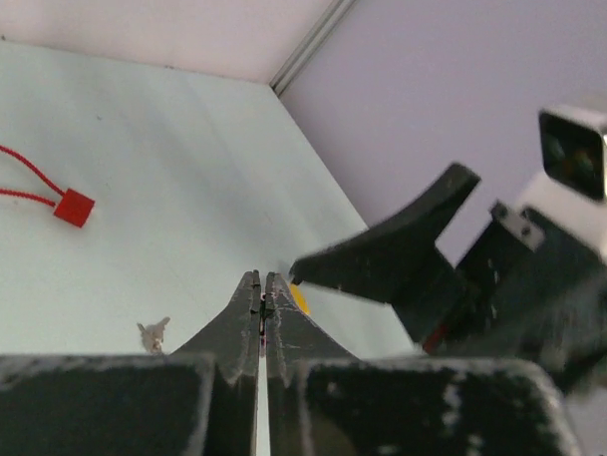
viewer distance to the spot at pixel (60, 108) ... 50.0 cm
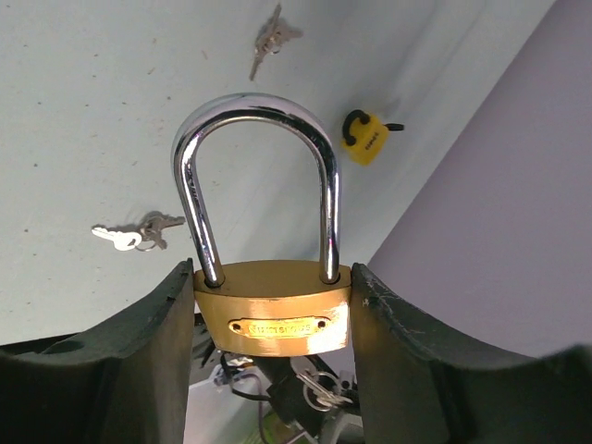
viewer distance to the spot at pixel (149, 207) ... 29.5 cm
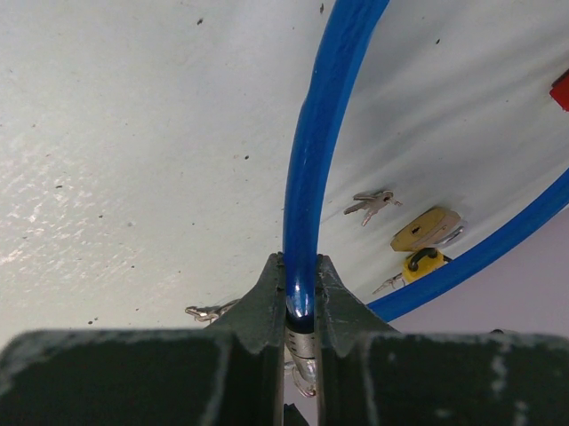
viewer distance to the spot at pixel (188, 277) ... 23.5 cm
